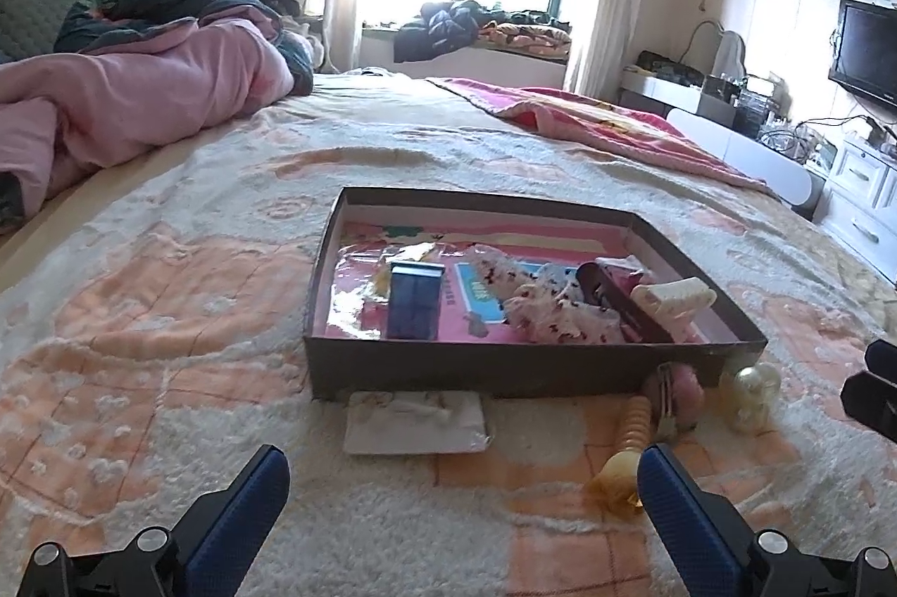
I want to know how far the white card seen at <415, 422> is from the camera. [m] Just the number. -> 0.198
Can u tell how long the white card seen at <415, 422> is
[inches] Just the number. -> 2.6
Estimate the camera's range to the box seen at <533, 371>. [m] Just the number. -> 0.223
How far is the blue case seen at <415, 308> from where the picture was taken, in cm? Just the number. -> 24.8
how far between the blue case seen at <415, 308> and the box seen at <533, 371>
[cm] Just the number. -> 7.6
